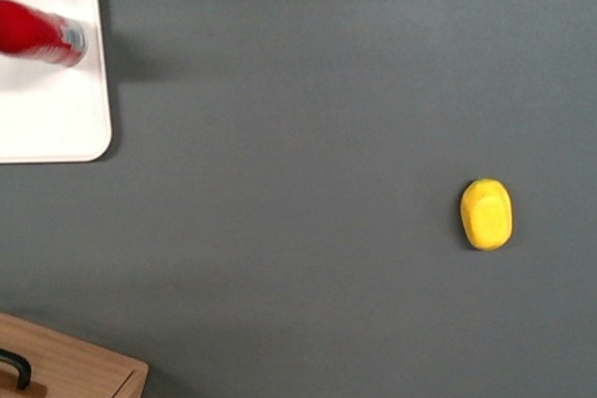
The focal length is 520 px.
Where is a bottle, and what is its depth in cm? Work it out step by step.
Pixel: (12, 29)
Edges: (1, 51), (17, 3)
Size in the image = √((17 − 1)² + (51 − 3)²) = 51 px
Physical size ≈ 4.5 cm
Depth = focal length × physical size / size in the image = 520 × 4.5 / 51 = 45.9 cm
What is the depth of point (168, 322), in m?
0.660
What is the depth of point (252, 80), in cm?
58.3
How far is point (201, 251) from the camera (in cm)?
63.5
